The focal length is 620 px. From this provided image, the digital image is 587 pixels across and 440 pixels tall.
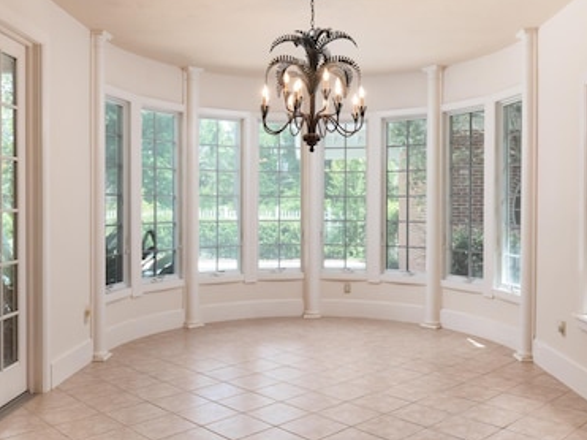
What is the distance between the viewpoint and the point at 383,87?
6.99 metres

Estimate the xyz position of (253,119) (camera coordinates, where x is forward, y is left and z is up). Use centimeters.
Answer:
(704, 44, 114)

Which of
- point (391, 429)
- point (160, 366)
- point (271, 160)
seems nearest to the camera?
point (391, 429)

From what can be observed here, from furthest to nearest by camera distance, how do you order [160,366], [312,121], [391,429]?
[160,366]
[312,121]
[391,429]

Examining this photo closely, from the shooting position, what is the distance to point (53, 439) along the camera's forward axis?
3.51 m

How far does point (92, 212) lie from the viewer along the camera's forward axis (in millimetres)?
5261

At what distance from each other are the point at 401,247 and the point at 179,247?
2460 millimetres

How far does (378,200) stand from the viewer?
7.02m

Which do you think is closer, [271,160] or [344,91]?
[344,91]

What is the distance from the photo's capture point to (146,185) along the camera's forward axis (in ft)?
20.6

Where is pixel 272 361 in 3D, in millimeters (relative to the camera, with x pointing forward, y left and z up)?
(5184, 169, -1183)

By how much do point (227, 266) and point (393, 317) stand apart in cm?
197

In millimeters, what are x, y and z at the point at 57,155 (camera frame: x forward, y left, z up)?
(4609, 1729, 471)

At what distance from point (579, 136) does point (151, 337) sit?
4240mm

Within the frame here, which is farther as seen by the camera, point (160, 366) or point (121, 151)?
point (121, 151)

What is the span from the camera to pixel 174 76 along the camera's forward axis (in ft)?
21.3

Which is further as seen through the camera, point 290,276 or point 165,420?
point 290,276

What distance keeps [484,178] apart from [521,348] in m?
1.74

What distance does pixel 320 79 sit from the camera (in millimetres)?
4121

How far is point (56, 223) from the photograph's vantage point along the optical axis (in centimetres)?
456

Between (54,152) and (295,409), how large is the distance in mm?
2502

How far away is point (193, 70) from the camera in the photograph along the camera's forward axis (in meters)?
6.55

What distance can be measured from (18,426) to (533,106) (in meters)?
4.40
